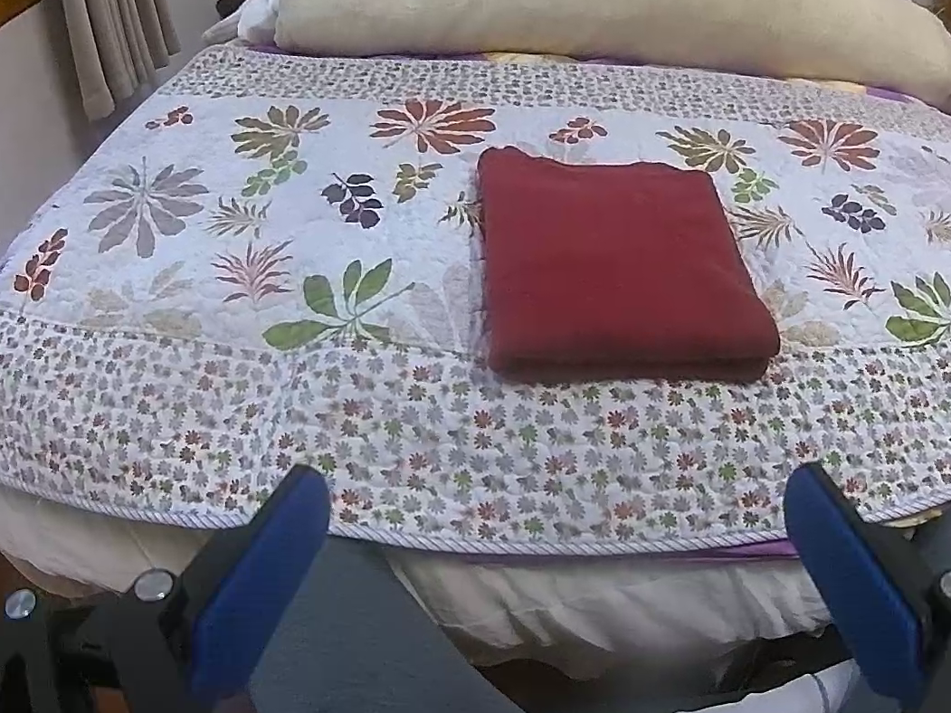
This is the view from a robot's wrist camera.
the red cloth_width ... 225 mm
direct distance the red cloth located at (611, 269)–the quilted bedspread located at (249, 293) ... 315 mm
